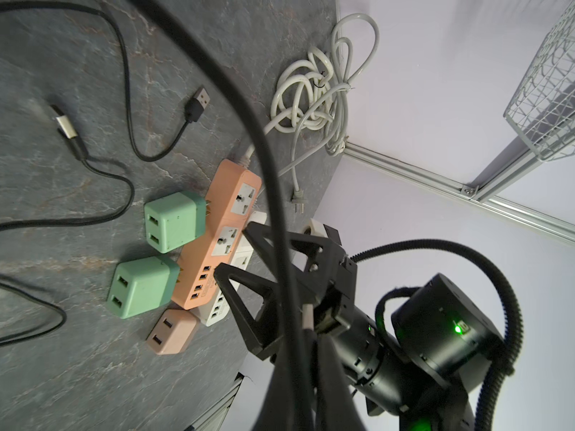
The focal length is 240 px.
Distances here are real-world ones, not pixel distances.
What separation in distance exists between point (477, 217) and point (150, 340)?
2.613ft

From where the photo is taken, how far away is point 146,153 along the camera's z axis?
19.6 cm

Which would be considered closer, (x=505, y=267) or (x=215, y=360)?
(x=215, y=360)

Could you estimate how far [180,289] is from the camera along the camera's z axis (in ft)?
0.89

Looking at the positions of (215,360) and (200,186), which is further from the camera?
(215,360)

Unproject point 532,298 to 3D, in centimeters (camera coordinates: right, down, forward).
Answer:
(63.1, 20.0, 59.2)

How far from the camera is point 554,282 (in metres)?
0.59

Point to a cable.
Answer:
[269,167]

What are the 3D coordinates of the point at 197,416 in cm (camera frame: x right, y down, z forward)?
(-18.6, 39.3, 52.1)

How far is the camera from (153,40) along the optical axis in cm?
16.8

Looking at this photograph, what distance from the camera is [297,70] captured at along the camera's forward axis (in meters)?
0.33

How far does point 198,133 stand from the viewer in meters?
0.23

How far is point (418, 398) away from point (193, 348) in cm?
32.4

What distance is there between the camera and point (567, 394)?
0.54 m

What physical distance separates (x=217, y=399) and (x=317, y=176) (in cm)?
55.2

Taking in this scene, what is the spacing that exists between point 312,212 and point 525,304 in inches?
23.35

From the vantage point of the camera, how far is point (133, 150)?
0.19m

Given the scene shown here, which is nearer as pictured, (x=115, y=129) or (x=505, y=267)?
(x=115, y=129)
